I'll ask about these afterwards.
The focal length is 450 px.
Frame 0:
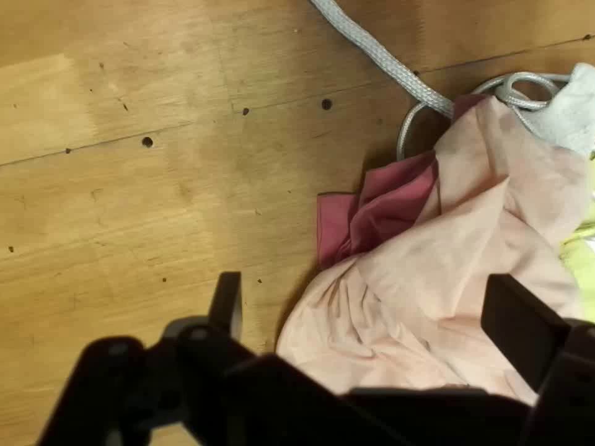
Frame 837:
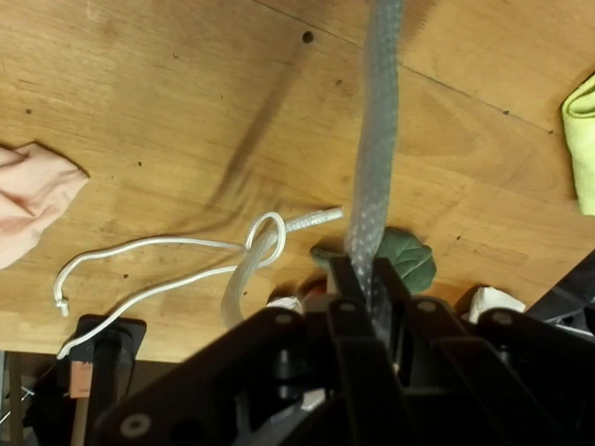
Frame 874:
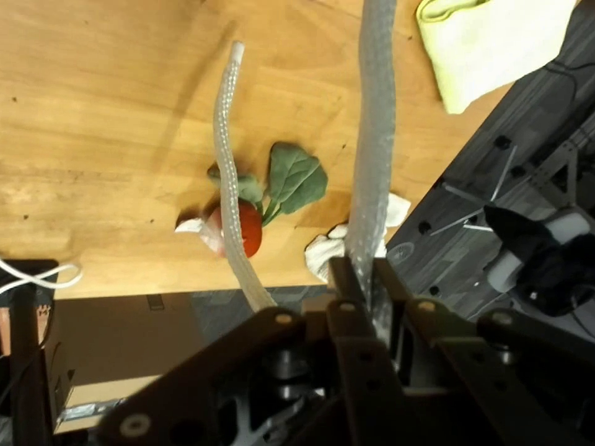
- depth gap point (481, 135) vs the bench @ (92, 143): 194.8 cm
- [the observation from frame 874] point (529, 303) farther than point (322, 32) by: 183.5 cm
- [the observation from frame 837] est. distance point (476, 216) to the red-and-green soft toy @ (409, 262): 10.0 cm
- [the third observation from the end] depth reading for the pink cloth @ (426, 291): 34.8 cm
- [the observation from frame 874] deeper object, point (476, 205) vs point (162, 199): point (476, 205)
